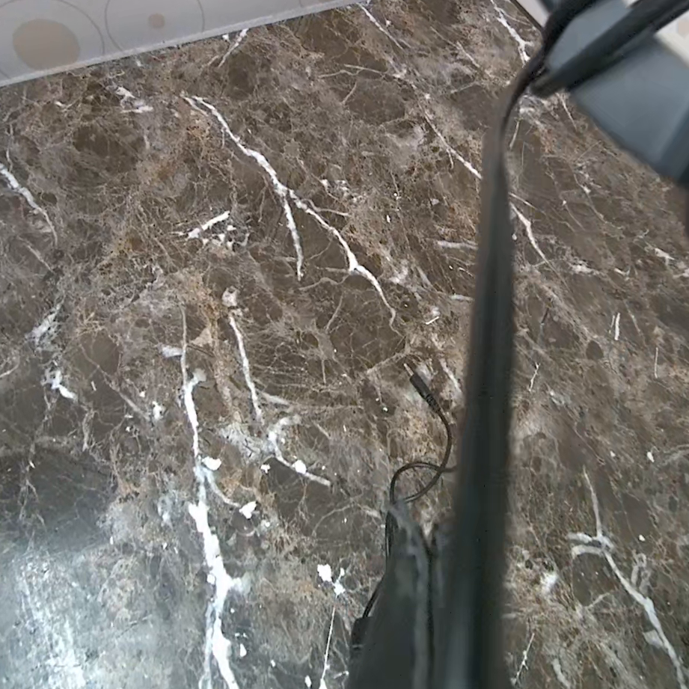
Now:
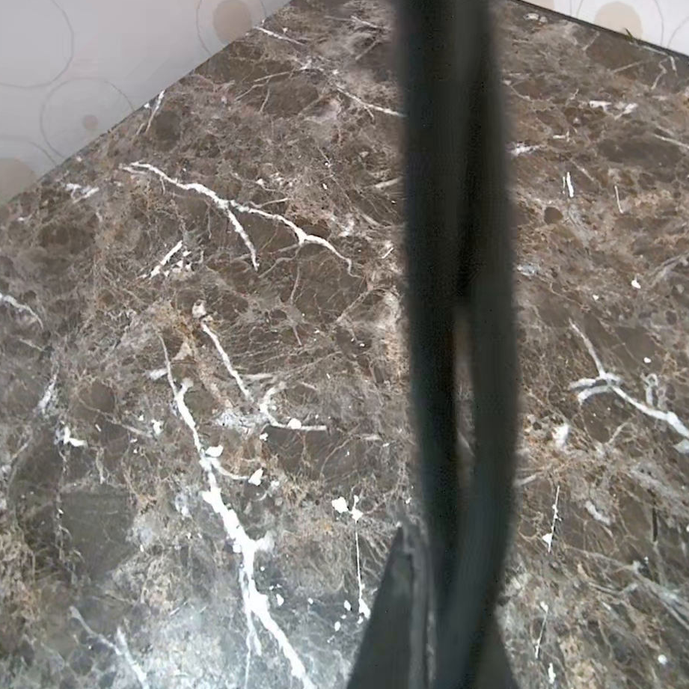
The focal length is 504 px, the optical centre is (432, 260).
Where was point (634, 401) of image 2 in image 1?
[620, 574]
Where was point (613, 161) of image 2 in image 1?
[660, 321]
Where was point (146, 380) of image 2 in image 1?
[157, 353]
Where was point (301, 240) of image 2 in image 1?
[351, 268]
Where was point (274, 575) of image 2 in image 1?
[242, 622]
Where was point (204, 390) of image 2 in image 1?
[216, 390]
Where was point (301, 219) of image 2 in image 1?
[356, 244]
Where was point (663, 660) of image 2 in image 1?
out of view
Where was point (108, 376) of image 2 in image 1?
[117, 332]
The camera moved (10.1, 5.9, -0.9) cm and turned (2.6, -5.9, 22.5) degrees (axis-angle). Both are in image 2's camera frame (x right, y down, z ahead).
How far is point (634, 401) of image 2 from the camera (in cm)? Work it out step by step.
Match in image 1: (620, 574)
Lens distortion: small, but non-square pixels can throw off triangulation
Depth by eye ≈ 32.8 cm
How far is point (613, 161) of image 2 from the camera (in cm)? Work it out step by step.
Match in image 1: (660, 321)
Lens distortion: small
Without the rotation = (660, 321) rotated by (-2.6, 5.9, -22.5) degrees = (736, 240)
Shift in x = 736 - 613 = 123 px
Pixels from centre = 736 - 432 = 304 px
Depth = (focal length · move right - pixels from centre · move ahead) / shift = (504 · 10.1 - 304 · (-0.9)) / 123 = (5090.4 - (-273.6)) / 123 = 5364 / 123 = 43.6 cm
